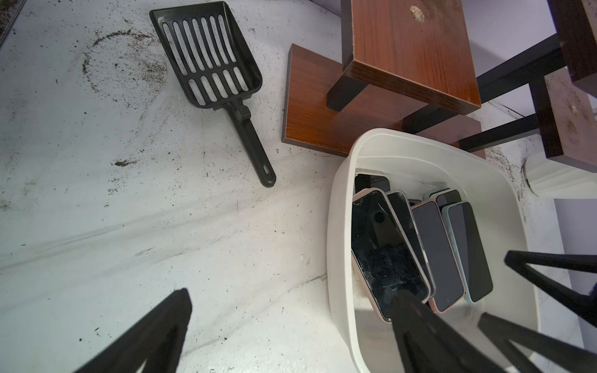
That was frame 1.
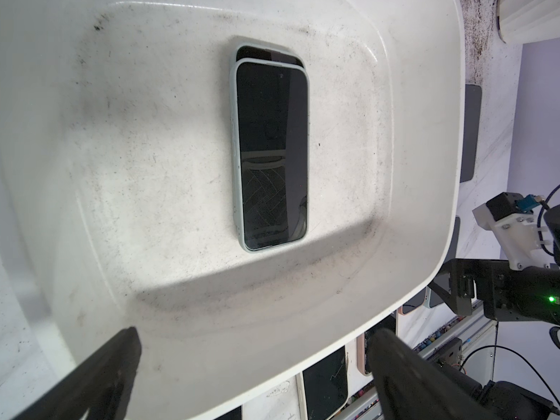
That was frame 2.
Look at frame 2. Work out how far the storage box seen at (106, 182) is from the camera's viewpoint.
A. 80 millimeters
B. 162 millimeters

B.

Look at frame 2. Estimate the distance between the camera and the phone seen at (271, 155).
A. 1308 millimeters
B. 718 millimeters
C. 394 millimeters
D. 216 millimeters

D.

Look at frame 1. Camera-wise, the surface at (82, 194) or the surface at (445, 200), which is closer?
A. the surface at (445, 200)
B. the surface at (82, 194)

B.

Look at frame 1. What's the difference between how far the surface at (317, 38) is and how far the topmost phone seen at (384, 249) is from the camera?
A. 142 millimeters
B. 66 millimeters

B.

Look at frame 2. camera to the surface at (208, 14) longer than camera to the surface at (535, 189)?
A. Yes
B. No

B.

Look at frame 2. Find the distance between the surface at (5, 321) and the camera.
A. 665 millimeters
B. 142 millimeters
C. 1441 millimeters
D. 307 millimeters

B.

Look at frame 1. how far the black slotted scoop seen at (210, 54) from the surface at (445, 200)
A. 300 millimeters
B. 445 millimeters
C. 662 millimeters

B.

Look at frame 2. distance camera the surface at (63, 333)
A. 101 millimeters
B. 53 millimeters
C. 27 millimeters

A.

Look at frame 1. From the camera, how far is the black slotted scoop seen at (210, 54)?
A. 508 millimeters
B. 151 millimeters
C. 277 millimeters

C.

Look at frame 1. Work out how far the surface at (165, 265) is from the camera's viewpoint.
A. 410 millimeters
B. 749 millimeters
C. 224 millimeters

C.

